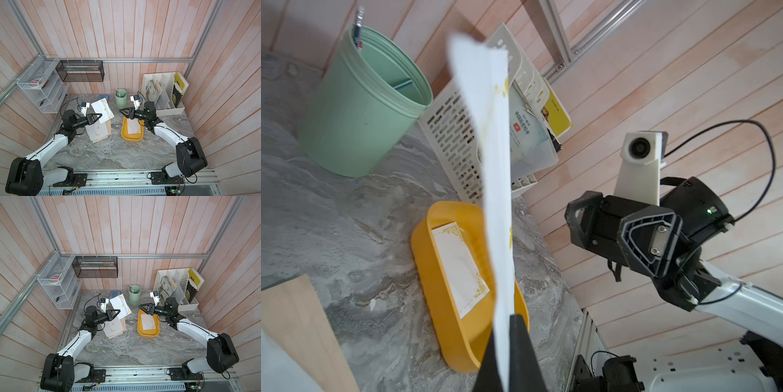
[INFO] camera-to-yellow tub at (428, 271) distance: 11.5 inches
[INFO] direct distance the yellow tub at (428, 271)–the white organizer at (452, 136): 11.4 inches
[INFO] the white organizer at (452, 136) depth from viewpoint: 18.8 inches
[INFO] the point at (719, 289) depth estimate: 12.3 inches
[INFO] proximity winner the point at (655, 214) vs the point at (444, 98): The point at (655, 214)
